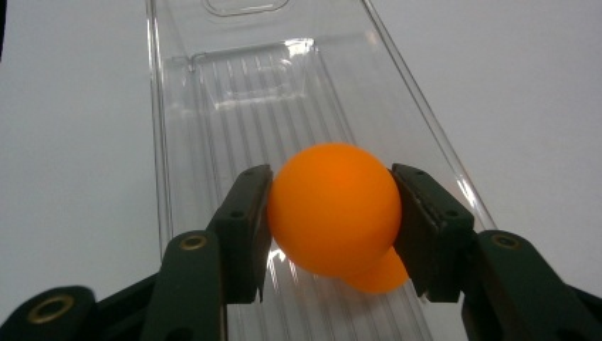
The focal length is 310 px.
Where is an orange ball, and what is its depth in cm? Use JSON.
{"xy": [334, 208], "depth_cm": 6.8}
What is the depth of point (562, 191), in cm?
18.5
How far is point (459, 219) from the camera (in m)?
0.063
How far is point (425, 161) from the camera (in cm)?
19.0
